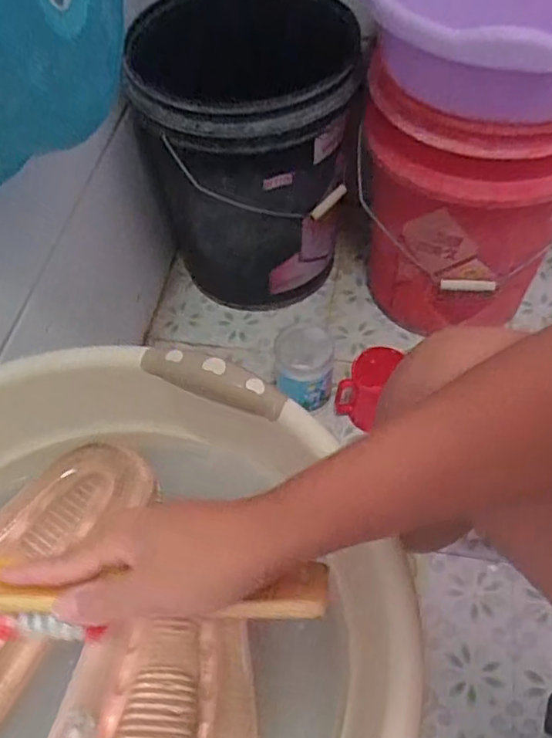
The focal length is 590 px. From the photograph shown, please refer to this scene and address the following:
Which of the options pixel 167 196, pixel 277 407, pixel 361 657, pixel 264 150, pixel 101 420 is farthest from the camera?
pixel 167 196

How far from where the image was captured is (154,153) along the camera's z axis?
0.859 metres

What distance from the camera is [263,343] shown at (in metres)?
1.065

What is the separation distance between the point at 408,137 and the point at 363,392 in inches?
13.35

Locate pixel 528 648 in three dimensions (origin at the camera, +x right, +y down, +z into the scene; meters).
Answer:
(0.315, 0.349, 0.699)

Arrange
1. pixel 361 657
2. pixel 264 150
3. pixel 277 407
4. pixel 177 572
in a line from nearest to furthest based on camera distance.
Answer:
1. pixel 177 572
2. pixel 361 657
3. pixel 277 407
4. pixel 264 150

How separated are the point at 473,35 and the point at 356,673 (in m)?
0.577

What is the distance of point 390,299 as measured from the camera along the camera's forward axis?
1.029 metres

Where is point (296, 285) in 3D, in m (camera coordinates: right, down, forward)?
(0.036, -0.142, 1.069)

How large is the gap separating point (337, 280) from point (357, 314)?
3.07 inches

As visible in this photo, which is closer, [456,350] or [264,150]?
[456,350]

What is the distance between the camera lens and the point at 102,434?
502 millimetres

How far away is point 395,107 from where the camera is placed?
76.0cm

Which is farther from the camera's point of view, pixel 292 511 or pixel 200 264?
pixel 200 264

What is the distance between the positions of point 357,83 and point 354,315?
0.388 metres

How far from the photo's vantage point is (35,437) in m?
0.487

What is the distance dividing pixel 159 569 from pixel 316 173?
0.727m

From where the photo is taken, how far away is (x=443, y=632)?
71.7cm

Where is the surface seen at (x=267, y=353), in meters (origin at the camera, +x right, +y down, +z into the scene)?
(-0.016, -0.024, 1.058)

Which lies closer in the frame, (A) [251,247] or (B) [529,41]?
(B) [529,41]

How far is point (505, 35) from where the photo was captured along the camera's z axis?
588mm

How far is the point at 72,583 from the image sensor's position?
293 mm

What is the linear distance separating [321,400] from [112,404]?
19.07 inches
